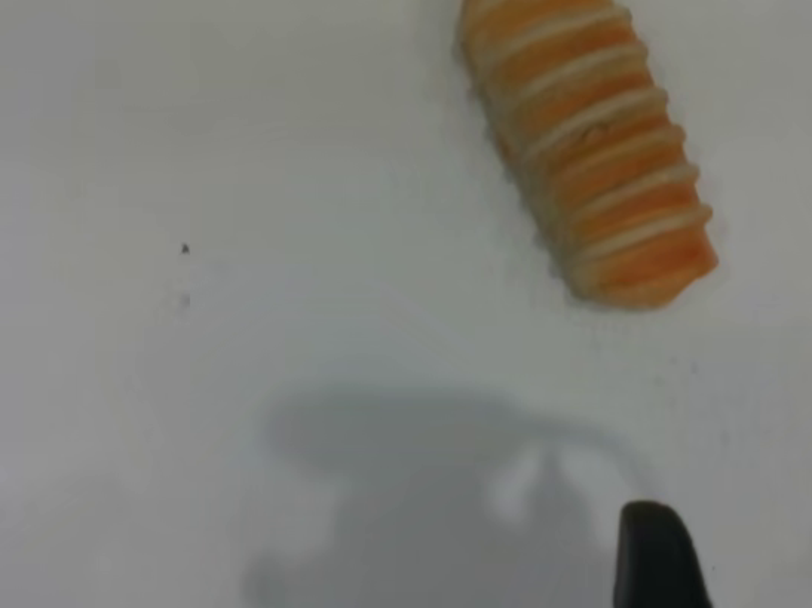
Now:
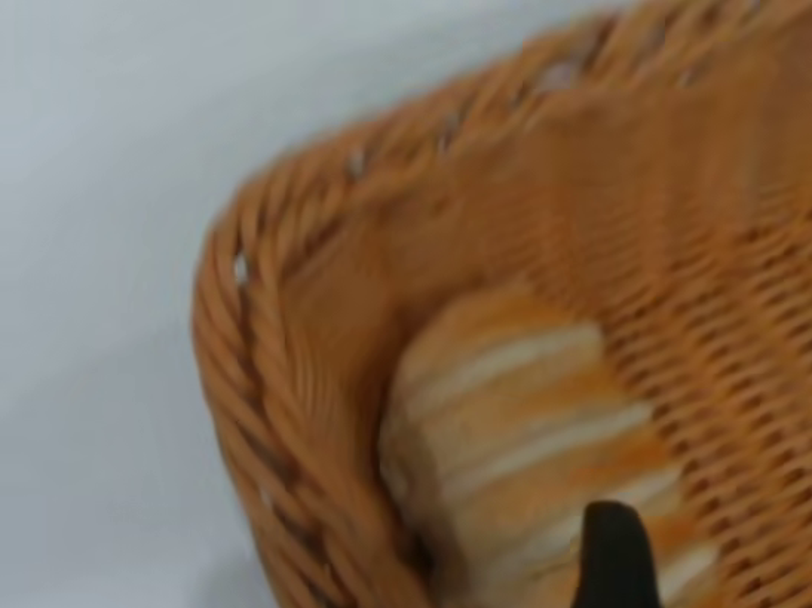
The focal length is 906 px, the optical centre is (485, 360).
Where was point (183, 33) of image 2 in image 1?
out of view
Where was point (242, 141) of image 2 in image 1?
out of view
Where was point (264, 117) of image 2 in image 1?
out of view
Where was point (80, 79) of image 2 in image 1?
out of view
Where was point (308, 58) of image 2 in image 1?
out of view
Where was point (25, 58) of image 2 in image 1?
out of view
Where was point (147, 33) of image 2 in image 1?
out of view
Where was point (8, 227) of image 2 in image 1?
out of view
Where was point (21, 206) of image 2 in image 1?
out of view
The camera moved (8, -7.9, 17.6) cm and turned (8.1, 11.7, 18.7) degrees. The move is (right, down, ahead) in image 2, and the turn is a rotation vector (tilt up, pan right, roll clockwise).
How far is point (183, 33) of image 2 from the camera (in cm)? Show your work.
In image 1: out of view, so can't triangulate
Depth ≈ 25.3 cm
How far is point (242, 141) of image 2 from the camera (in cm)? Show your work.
In image 1: out of view, so can't triangulate
Depth ≈ 24.6 cm
